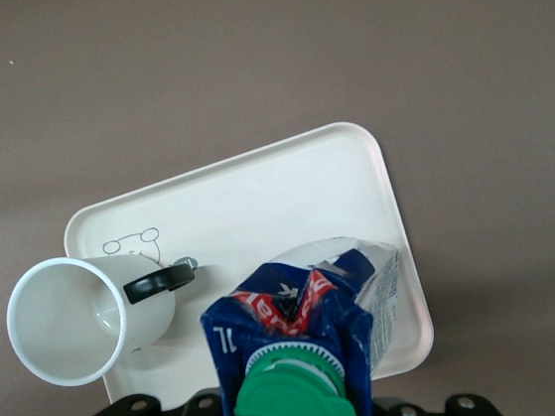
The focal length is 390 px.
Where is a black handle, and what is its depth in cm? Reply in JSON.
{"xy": [171, 278], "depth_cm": 30.2}
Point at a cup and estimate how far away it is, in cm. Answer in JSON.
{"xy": [80, 313], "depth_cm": 35.2}
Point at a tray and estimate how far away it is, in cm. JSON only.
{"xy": [225, 216], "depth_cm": 35.4}
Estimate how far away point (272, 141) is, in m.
0.35
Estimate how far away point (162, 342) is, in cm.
36.7
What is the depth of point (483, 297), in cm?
32.7
